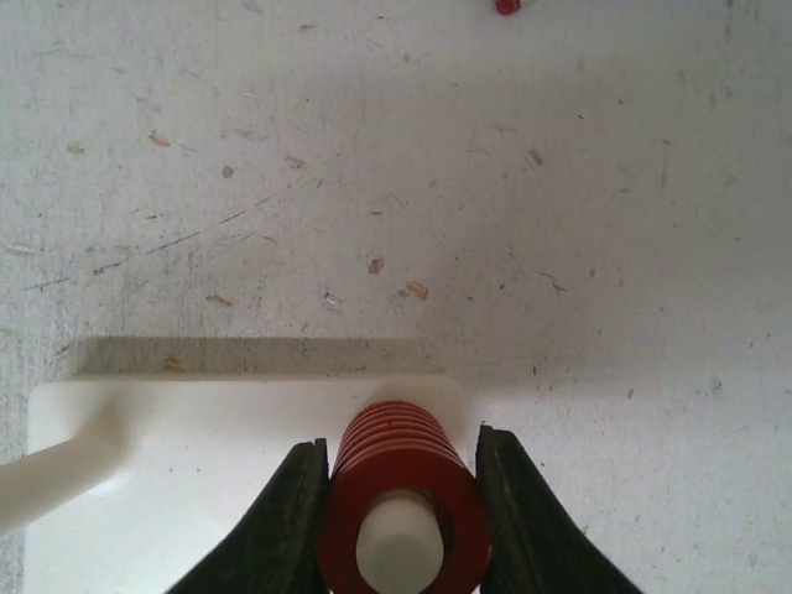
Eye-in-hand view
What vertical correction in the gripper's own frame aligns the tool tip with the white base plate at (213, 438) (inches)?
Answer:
1.3in down
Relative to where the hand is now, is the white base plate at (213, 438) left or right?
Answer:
left
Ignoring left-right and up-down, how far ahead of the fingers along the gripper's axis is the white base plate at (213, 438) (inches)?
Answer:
1.5in
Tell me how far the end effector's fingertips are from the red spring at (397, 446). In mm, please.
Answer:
7mm
